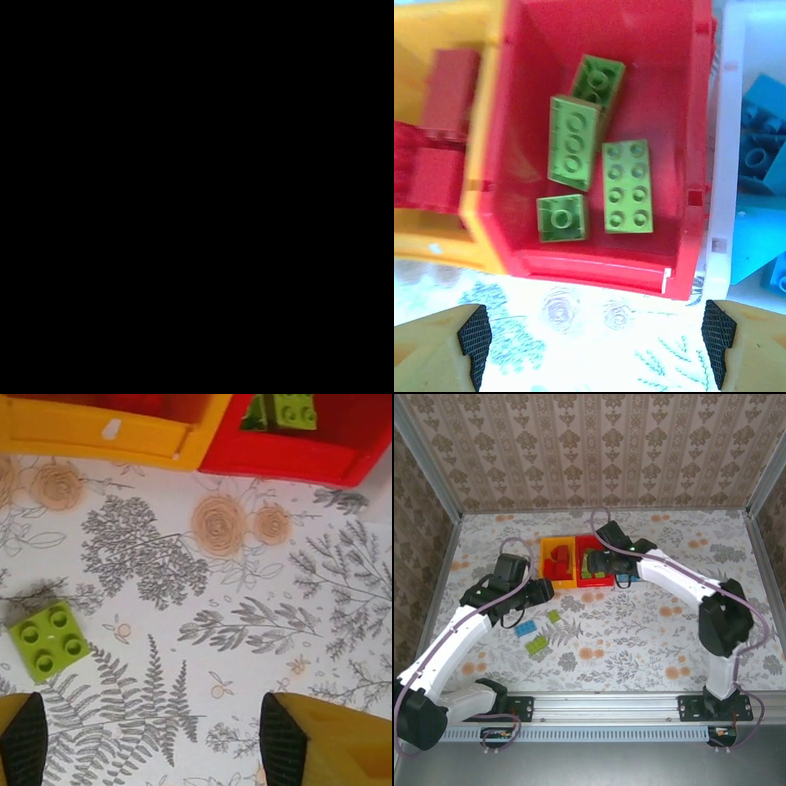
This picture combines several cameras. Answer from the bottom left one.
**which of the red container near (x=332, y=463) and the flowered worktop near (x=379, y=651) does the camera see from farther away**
The flowered worktop is further.

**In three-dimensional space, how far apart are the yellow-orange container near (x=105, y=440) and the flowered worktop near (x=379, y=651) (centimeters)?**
Estimated: 25.8 cm.

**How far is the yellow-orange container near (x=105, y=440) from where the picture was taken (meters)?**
0.240 m or so.

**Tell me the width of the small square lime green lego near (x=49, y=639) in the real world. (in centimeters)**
That'd be about 3.1 cm.

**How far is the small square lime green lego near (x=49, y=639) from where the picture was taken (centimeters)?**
23.2 cm or so.

